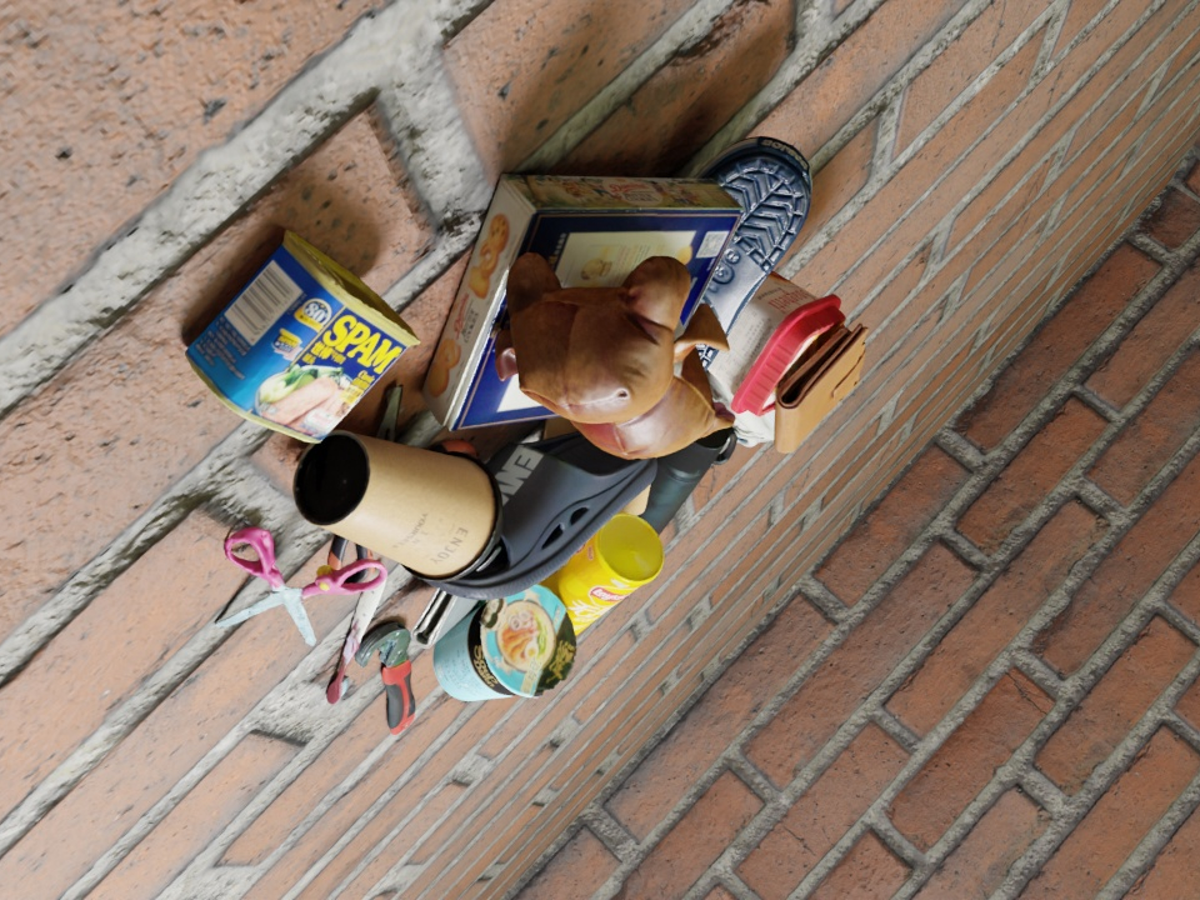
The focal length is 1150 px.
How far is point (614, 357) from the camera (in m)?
0.659
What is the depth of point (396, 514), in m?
0.711
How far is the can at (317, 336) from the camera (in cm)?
60.3
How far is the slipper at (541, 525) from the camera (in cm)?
90.8
